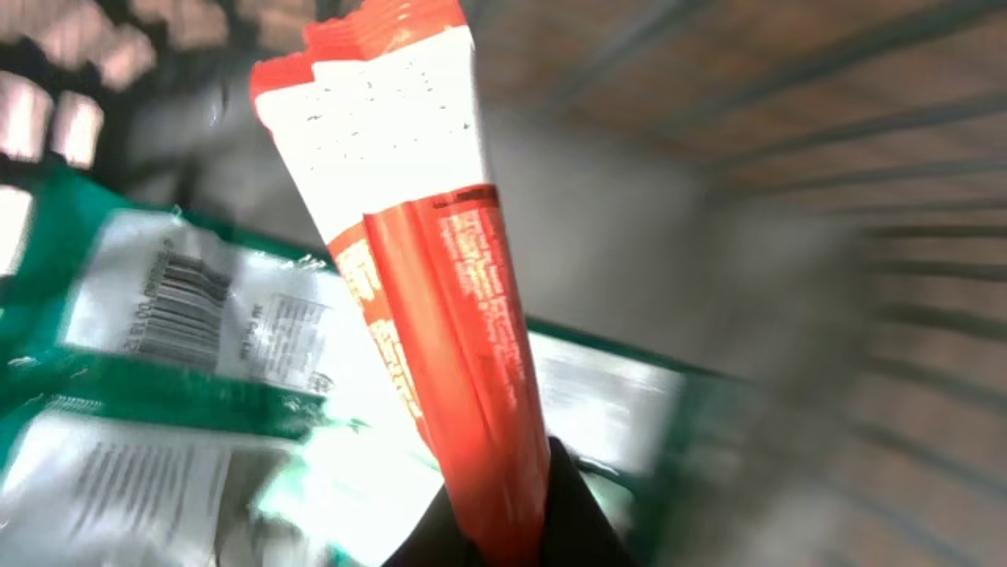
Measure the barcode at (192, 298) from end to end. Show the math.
Real size ≈ 3.6 cm
Endpoints: (175, 362), (202, 261)
Size in the image = √((202 - 175)² + (362 - 261)²) = 105 px
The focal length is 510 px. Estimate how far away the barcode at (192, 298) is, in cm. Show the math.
Depth = focal length × real size / size in the image = 510 × 3.6 / 105 = 17.5 cm
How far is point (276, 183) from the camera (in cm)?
19.7
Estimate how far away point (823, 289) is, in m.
0.25
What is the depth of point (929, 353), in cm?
23.9
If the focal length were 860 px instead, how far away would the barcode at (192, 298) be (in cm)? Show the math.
Depth = focal length × real size / size in the image = 860 × 3.6 / 105 = 29.5 cm
